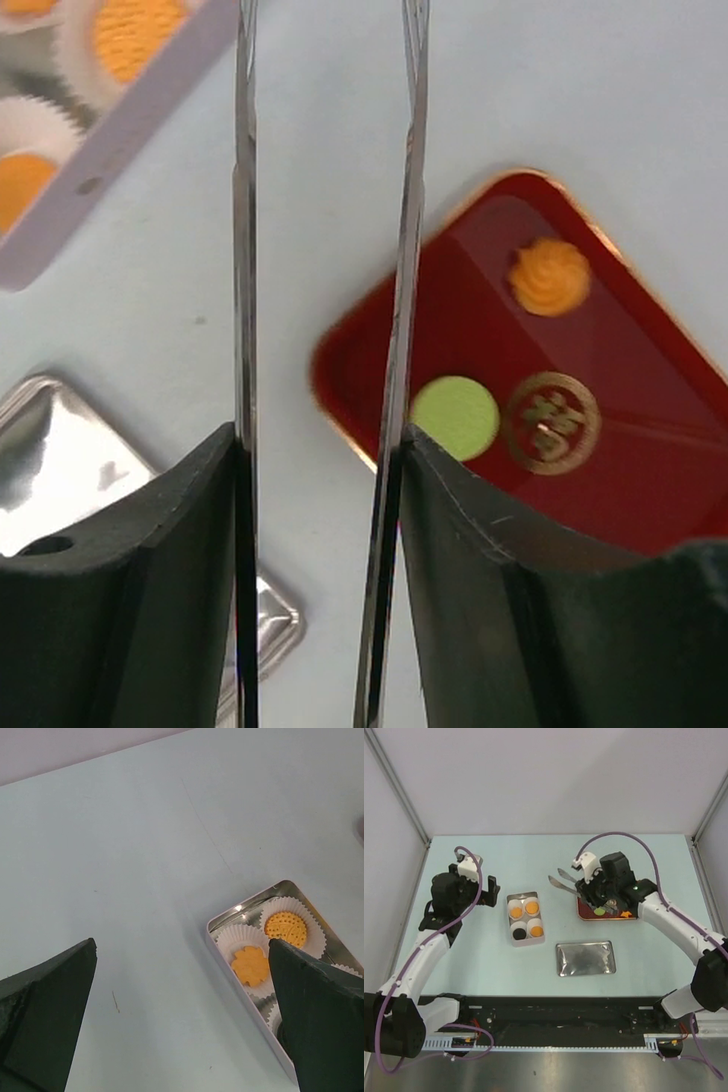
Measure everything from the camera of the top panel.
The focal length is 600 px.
Width-wise, the orange swirl at (550, 278) comes in at 4.1 cm.
From where the picture was taken, the gold emblem at (554, 422) is about 31.9 cm away.
Going straight from the orange swirl at (550, 278) to the gold emblem at (554, 422) covers 7.7 cm.
